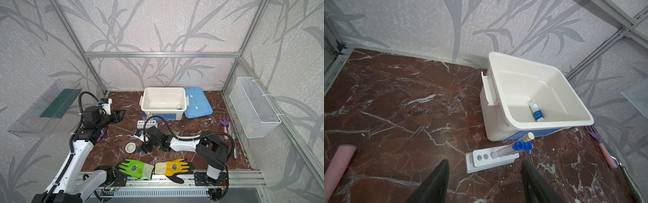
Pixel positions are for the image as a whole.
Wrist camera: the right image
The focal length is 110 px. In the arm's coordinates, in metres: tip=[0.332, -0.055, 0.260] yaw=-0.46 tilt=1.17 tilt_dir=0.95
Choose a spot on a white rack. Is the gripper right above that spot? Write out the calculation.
White rack: pixel (488, 158)
Where the gripper would land: (449, 188)
Gap right in the image ≈ 0.086 m
Gap up in the image ≈ 0.058 m
Image right, in the arm's axes = (cos(yaw), sin(yaw)) = (cos(-0.46), sin(-0.46)) = (0.896, -0.444)
Image up, in the arm's axes = (-sin(yaw), cos(yaw)) = (0.444, 0.896)
Move = gap right × image right + gap up × image up = 0.086 × (0.896, -0.444) + 0.058 × (0.444, 0.896) = (0.103, 0.014) m
Target = tip + move = (0.332, -0.055) + (0.103, 0.014) = (0.435, -0.041) m
Length of the move = √(0.103² + 0.014²) = 0.104 m
Lined up (within 0.02 m)? 0.104 ≥ 0.02, so no
